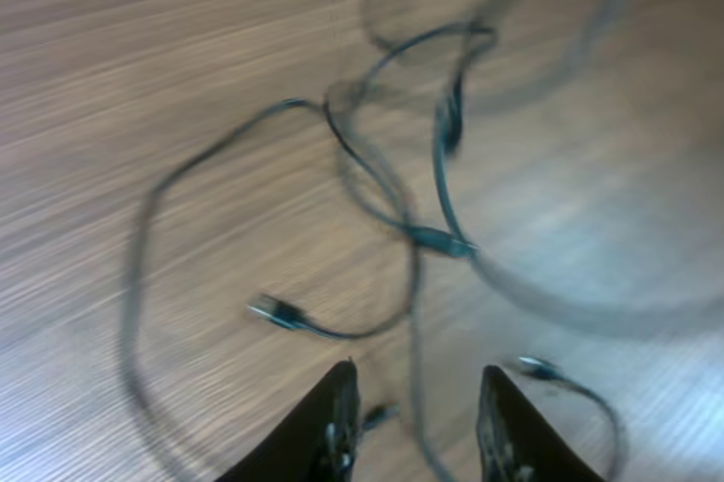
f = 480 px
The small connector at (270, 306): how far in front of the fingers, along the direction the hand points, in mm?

170

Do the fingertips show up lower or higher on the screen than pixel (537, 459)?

higher

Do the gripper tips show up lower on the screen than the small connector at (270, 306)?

yes

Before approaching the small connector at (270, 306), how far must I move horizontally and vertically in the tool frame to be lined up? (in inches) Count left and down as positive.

3.7, 4.2

